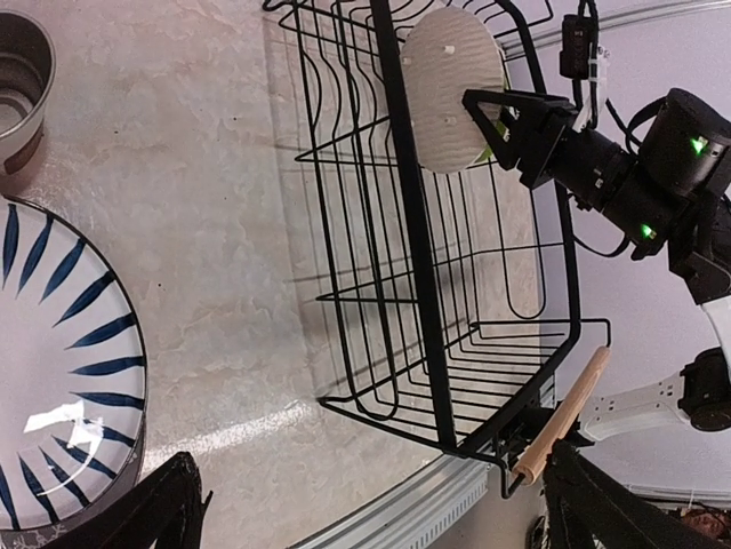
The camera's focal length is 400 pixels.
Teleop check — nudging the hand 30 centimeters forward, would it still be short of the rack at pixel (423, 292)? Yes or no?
no

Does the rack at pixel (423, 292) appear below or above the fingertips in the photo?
above

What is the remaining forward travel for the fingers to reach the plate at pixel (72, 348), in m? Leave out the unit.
0.092

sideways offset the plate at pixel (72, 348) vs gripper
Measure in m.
0.175 left

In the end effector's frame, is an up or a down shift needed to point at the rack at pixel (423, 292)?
down

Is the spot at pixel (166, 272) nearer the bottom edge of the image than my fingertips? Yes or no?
no

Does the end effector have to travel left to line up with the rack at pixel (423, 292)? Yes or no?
no

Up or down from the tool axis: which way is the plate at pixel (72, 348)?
down

